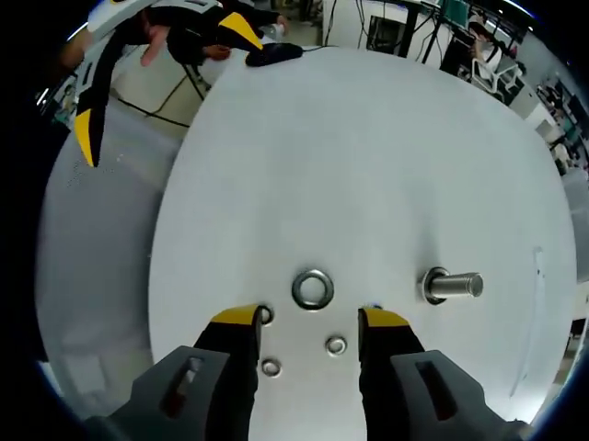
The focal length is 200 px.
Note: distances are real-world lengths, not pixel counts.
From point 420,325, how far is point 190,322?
22.0cm

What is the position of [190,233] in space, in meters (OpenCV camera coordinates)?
(-0.115, 0.010, 0.179)

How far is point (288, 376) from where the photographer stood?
134 mm

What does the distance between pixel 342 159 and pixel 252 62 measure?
275mm

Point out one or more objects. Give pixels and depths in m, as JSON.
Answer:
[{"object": "table", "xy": [369, 138], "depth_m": 0.201}, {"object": "upright bolt", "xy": [450, 285], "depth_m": 0.109}, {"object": "small washers", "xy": [338, 344], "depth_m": 0.142}, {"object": "big washer", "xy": [313, 288], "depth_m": 0.157}]

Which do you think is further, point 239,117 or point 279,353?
point 239,117

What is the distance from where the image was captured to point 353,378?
130 mm

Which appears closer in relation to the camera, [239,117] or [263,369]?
[263,369]

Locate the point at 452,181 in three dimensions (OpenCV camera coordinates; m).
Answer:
(0.181, -0.052, 0.180)

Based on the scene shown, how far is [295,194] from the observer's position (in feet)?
0.603

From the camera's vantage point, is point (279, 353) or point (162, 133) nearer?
point (279, 353)

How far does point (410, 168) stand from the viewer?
7.36 inches

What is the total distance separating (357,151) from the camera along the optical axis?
0.196 metres

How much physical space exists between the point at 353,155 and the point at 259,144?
0.106m

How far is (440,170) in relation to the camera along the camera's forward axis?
0.185 metres

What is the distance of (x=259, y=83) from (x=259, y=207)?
0.727ft

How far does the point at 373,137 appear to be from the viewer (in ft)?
0.660

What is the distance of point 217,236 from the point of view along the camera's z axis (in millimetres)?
176
